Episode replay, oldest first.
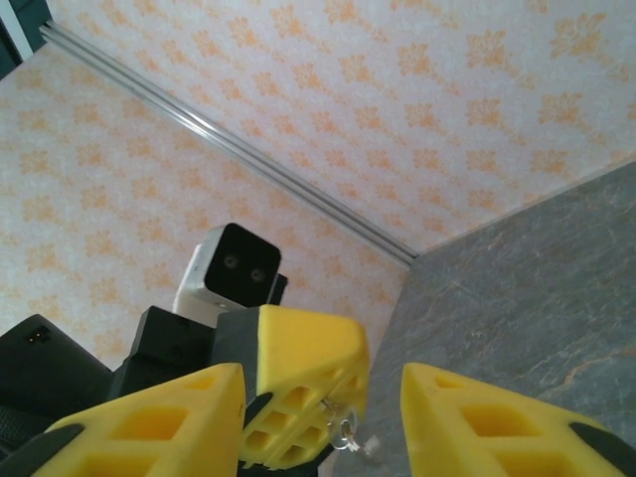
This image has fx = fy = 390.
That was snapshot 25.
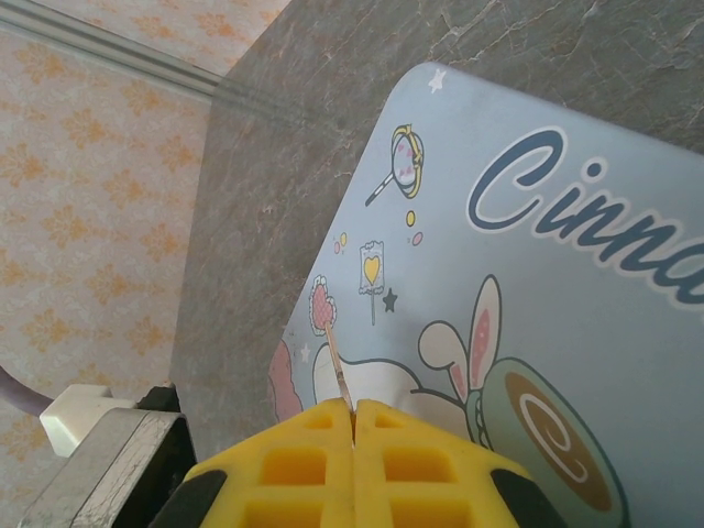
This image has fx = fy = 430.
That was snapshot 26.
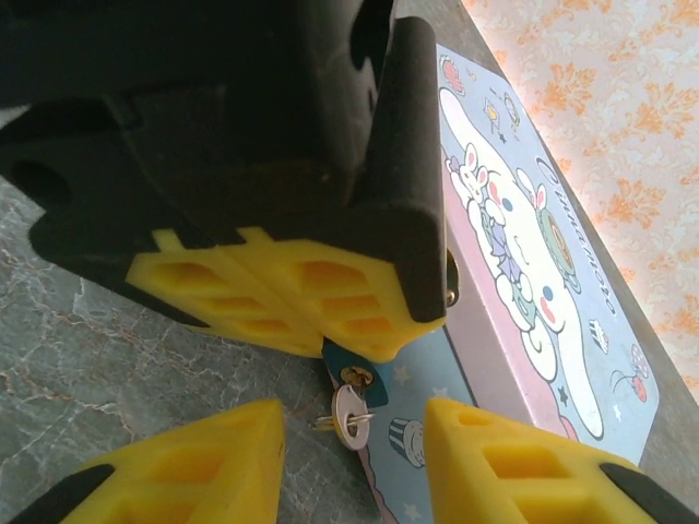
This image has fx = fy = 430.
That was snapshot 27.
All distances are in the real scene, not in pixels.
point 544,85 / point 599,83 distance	0.053 meters
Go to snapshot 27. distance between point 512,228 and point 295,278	0.120 meters
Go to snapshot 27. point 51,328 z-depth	0.125 meters
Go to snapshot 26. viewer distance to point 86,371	0.602 meters
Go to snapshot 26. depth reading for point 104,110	0.617 meters
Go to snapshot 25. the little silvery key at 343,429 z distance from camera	0.148 meters
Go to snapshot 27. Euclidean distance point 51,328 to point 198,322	0.078 meters
